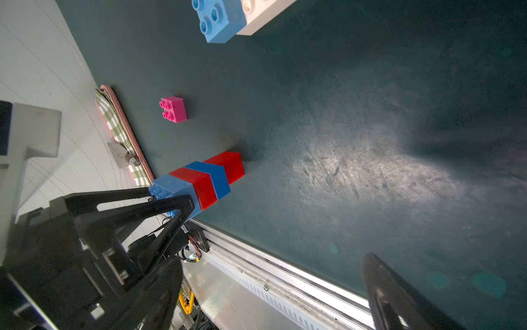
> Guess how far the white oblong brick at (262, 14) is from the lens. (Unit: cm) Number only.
13.8
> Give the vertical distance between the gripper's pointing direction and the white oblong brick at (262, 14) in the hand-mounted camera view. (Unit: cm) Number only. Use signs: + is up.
11.9
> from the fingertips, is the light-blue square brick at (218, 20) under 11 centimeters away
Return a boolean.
False
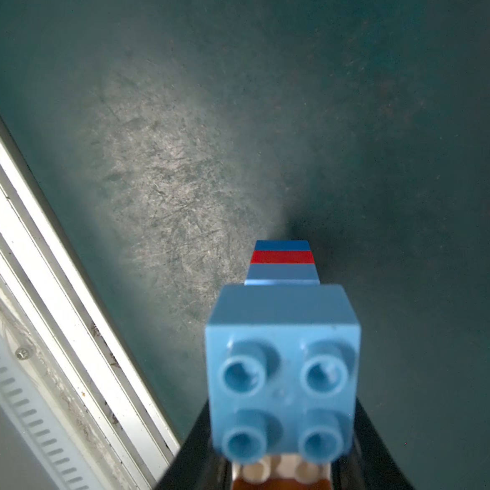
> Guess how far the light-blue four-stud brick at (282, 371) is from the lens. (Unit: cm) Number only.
5.9
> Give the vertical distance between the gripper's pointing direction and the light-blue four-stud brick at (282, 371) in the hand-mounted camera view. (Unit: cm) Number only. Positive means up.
3.8
